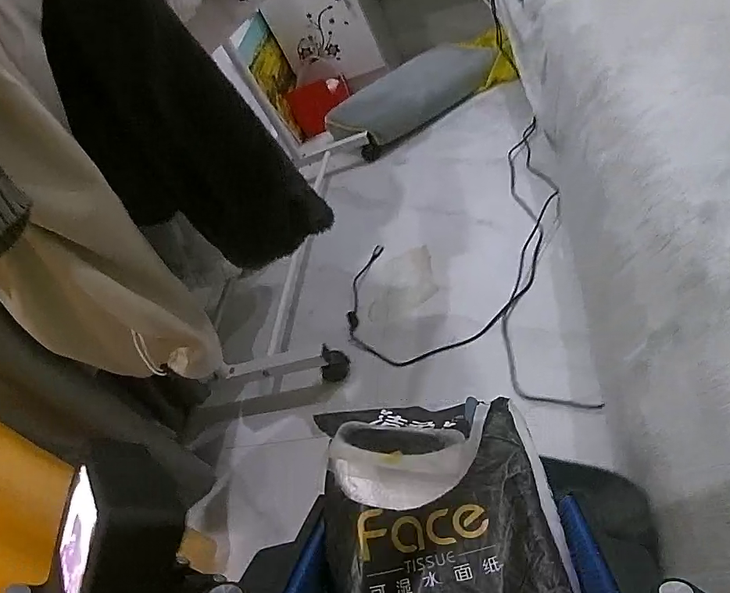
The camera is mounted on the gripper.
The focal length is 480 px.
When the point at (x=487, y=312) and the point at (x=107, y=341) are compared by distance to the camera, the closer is the point at (x=107, y=341).
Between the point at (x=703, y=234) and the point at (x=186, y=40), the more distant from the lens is the point at (x=186, y=40).
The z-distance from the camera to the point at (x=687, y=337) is 16.2 cm.
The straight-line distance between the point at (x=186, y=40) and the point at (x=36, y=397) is 43.8 cm.
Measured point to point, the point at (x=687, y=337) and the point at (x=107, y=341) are 50.6 cm apart.
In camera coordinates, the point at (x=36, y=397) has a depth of 49.2 cm.
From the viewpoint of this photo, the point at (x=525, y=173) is 90.0 cm away.
